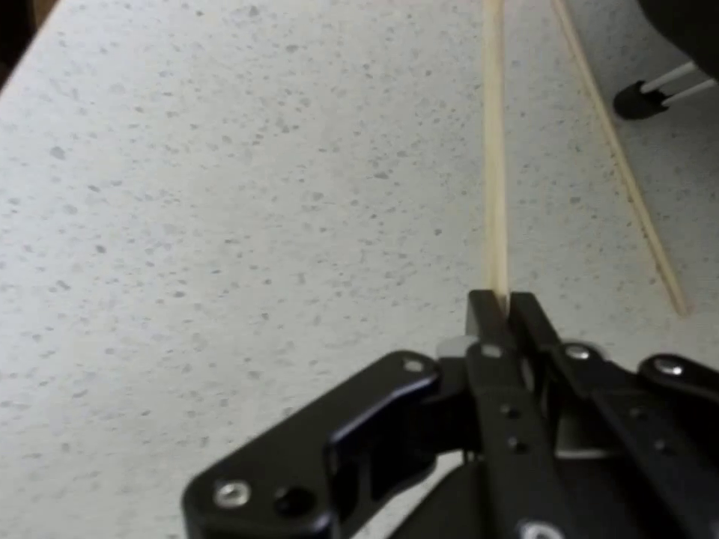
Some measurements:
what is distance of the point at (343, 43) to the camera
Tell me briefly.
About 0.243 metres from the camera.
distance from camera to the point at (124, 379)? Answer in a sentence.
I'd estimate 0.227 metres.
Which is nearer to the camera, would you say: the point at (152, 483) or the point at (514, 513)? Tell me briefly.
Closer: the point at (514, 513)
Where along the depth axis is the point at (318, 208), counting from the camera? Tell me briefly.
0.240 metres or so.
